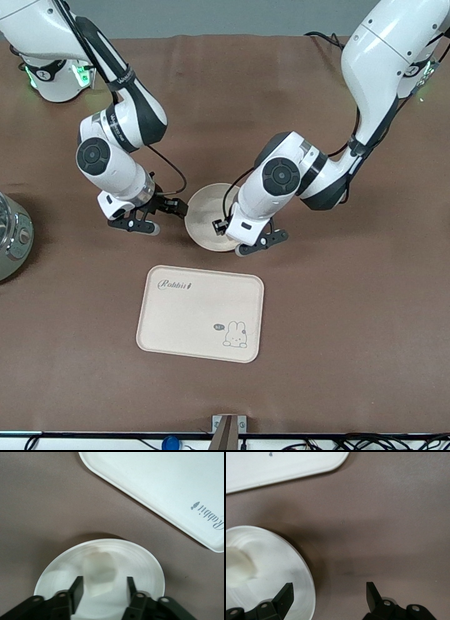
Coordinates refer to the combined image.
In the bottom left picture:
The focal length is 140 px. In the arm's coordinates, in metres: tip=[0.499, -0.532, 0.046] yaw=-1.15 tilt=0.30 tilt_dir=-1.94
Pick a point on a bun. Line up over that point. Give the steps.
Bun: at (99, 572)
Spot straight below the gripper: (101, 574)
Offset right in the image ≈ -0.001 m
Offset up in the image ≈ 0.002 m
Image right, in the arm's axes = (cos(yaw), sin(yaw)) = (cos(-1.15), sin(-1.15)) = (0.408, -0.913)
Image up, in the arm's axes = (-sin(yaw), cos(yaw)) = (0.913, 0.408)
Move = offset right × image right + offset up × image up = -0.001 × (0.408, -0.913) + 0.002 × (0.913, 0.408) = (0.001, 0.002) m
Target = tip + move = (0.499, -0.532) + (0.001, 0.002) = (0.500, -0.530) m
Length of the move = √(0.001² + 0.002²) = 0.002 m
Lined up before the move (within 0.02 m)? 0.002 < 0.02, so yes
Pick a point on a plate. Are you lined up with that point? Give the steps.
Plate: at (150, 567)
Spot straight below the gripper: (101, 574)
Offset right in the image ≈ 0.079 m
Offset up in the image ≈ -0.002 m
Image right, in the arm's axes = (cos(yaw), sin(yaw)) = (cos(-1.15), sin(-1.15)) = (0.408, -0.913)
Image up, in the arm's axes = (-sin(yaw), cos(yaw)) = (0.913, 0.408)
Move = offset right × image right + offset up × image up = 0.079 × (0.408, -0.913) + (-0.002) × (0.913, 0.408) = (0.030, -0.073) m
Target = tip + move = (0.499, -0.532) + (0.030, -0.073) = (0.529, -0.605) m
Length of the move = √(0.030² + (-0.073)²) = 0.079 m
Lined up (within 0.02 m)? 0.079 ≥ 0.02, so no
